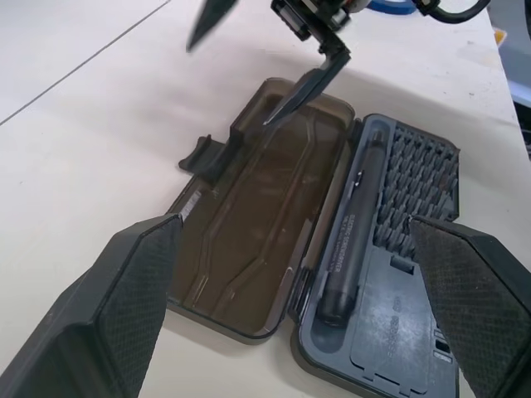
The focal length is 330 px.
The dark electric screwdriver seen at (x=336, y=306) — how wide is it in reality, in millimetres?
16 millimetres

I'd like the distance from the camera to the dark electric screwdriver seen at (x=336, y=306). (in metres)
0.158 metres

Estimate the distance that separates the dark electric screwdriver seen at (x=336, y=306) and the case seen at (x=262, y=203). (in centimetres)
7.6 centimetres

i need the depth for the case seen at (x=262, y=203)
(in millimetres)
203 millimetres

